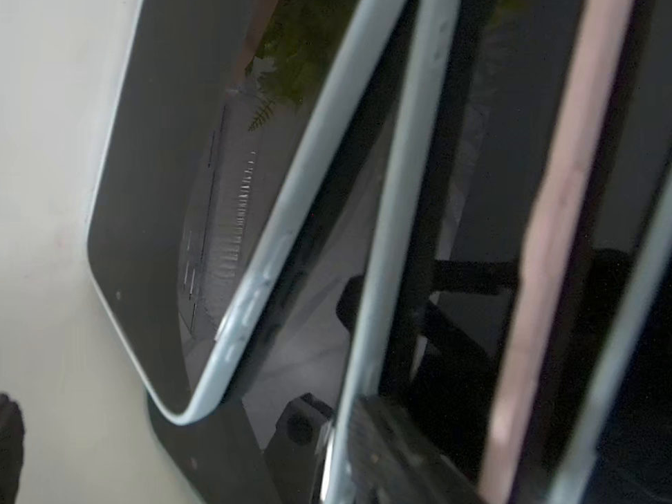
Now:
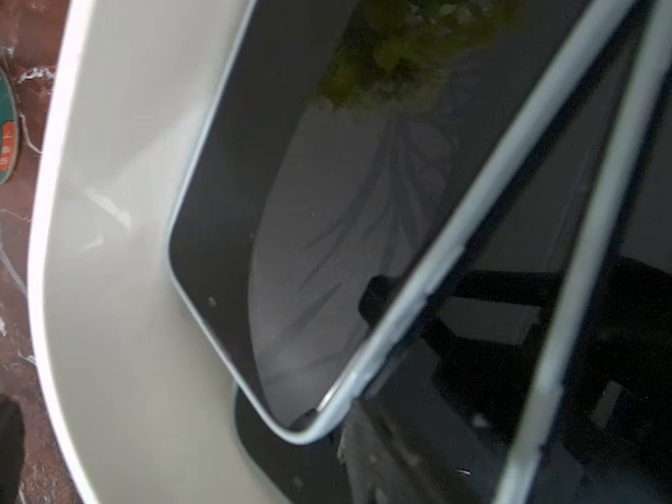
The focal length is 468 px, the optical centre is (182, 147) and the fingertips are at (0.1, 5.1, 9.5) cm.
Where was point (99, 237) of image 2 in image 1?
[15, 236]
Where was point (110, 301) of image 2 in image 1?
[31, 299]
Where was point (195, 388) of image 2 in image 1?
[114, 382]
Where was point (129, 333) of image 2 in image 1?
[50, 331]
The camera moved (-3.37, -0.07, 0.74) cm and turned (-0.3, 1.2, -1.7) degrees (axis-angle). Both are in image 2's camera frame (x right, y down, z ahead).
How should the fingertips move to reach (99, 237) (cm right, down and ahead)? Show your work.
Match in image 1: (15, 236)
Lens distortion: small
With the camera's turn undone = (15, 236) rotated by (0.3, -1.2, 1.7) degrees = (1, 229)
Parallax in x = 1 - 99 = -98 px
Pixels from centre = 1 - 182 = -181 px
Depth = (focal length * move right - pixels from centre * move ahead) / parallax = (468 * (-3.37) - (-181) * 0.74) / (-98) = (-1577.16 - (-133.94)) / (-98) = -1443.22 / (-98) = 14.7 cm
Right of the camera = (x - centre x) * depth / focal length = (99 - 182) * 14.7 / 468 = -2.6 cm
Down from the camera = (y - centre y) * depth / focal length = (237 - 147) * 14.7 / 468 = 2.8 cm
From the fingertips = (right, down, depth) - fingertips = (-2.6, 2.8, 14.7) - (0.1, 5.1, 9.5) = (-2.7, -2.3, 5.2) cm
If I closed now, would that point be between the fingertips? no
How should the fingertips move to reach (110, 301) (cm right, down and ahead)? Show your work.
Match in image 1: (31, 299)
Lens distortion: small
With the camera's turn undone = (31, 299) rotated by (0.3, -1.2, 1.7) degrees = (16, 293)
Parallax in x = 16 - 110 = -94 px
Pixels from centre = 16 - 182 = -166 px
Depth = (focal length * move right - pixels from centre * move ahead) / parallax = (468 * (-3.37) - (-166) * 0.74) / (-94) = (-1577.16 - (-122.84)) / (-94) = -1454.32 / (-94) = 15.5 cm
Right of the camera ~ -2.4 cm
Down from the camera ~ 4.8 cm
From the fingertips = (right, down, depth) - fingertips = (-2.4, 4.8, 15.5) - (0.1, 5.1, 9.5) = (-2.5, -0.3, 6.0) cm
If I closed now, would that point be between the fingertips? no
